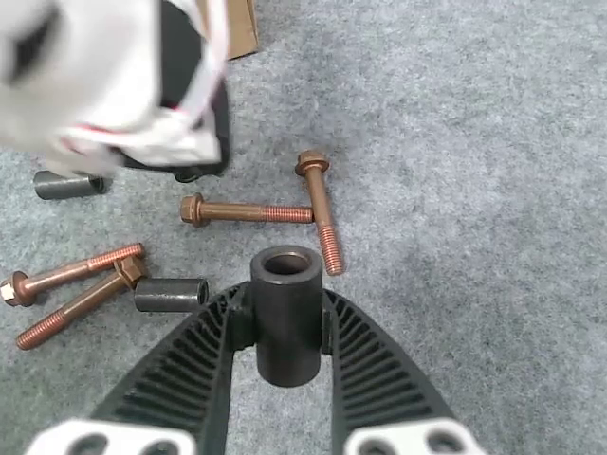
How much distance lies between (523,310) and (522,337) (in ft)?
0.047

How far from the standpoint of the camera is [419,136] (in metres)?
0.271

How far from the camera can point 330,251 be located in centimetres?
23.6

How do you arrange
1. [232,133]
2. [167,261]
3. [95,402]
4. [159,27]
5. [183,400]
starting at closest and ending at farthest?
[183,400]
[159,27]
[95,402]
[167,261]
[232,133]

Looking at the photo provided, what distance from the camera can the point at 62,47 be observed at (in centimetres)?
9.7

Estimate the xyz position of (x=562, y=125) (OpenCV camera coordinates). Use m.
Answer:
(0.156, -0.064, 0.268)

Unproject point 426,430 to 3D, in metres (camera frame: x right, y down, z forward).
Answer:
(0.019, 0.035, 0.074)

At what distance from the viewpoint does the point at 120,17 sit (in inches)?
4.03

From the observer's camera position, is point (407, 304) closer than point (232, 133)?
Yes

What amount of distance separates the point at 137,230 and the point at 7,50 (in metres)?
0.179

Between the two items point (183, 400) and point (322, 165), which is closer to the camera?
point (183, 400)

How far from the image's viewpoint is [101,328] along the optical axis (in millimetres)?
234

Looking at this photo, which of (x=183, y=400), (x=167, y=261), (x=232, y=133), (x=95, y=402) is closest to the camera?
(x=183, y=400)

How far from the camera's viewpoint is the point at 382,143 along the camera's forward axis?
27.1cm

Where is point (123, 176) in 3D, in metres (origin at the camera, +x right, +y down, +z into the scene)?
(-0.120, -0.032, 0.272)

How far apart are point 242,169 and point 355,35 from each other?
0.133 metres

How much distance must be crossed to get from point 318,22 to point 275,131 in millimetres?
101

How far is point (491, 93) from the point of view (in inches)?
11.05

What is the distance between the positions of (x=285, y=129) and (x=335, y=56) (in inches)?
2.74

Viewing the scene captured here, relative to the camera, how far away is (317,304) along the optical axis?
11.8 cm

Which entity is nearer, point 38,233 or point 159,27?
point 159,27

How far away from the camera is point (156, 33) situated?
109 millimetres

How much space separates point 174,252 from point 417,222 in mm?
143
